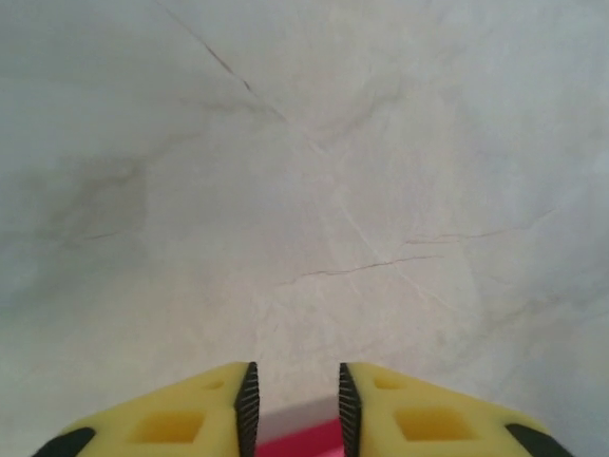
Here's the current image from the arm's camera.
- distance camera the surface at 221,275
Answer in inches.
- 5.0 in
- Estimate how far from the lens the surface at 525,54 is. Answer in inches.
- 7.2 in
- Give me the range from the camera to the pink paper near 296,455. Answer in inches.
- 5.3 in
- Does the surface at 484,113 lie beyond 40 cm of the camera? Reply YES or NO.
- NO
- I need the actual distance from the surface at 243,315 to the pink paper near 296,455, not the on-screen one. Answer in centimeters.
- 5.0 cm
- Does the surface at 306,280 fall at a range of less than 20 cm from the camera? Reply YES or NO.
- YES
